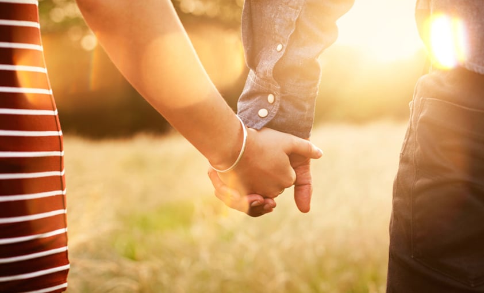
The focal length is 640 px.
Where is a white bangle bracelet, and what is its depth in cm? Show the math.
Pixel: (241, 149)
Endpoints: (226, 172), (245, 124)
Span in pixels = √((245 − 226)² + (172 − 124)²) = 52 px
True span ≈ 5.4 cm
Distance = focal length × true span / span in pixels = 640 × 5.4 / 52 = 66.5 cm
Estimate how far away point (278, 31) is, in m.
0.745
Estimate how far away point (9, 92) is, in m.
0.542
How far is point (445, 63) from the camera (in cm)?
59.9
